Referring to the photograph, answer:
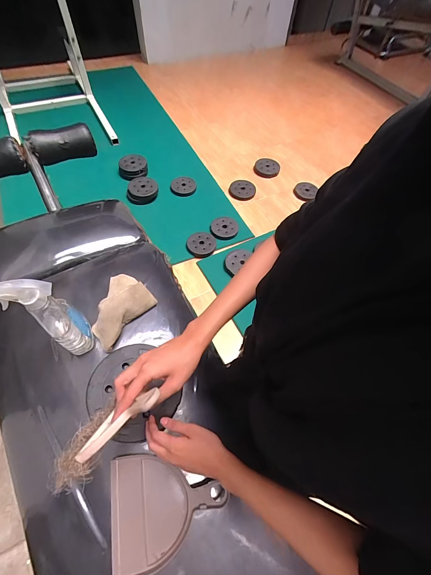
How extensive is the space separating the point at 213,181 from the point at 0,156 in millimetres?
1165

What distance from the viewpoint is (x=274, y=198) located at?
175.8cm

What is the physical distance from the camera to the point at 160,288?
0.657 metres

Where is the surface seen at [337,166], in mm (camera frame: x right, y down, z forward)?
(869, -864, 1894)

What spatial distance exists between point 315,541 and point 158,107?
9.426 ft

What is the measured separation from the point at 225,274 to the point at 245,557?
117.5 cm

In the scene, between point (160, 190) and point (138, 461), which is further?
point (160, 190)

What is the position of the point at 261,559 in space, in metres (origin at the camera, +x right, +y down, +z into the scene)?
(0.076, 0.451, 0.440)

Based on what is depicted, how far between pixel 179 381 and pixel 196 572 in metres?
0.337

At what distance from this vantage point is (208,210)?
166.5 centimetres

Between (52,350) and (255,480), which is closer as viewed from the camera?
(255,480)

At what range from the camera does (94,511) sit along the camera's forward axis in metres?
0.453

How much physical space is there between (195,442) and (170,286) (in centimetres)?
37.8

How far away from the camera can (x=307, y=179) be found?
1.825m

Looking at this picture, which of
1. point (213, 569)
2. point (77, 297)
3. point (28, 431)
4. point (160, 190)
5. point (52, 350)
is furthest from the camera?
point (160, 190)

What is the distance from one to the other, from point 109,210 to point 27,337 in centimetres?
48.6

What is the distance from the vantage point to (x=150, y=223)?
1646mm

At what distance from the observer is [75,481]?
31.6 cm

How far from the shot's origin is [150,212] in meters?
1.657

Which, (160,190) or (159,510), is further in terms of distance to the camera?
(160,190)

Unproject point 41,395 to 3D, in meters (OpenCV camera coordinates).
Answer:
(-0.338, 0.209, 0.514)

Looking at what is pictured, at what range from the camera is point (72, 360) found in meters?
0.555

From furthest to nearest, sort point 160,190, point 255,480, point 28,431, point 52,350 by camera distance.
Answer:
point 160,190, point 52,350, point 28,431, point 255,480
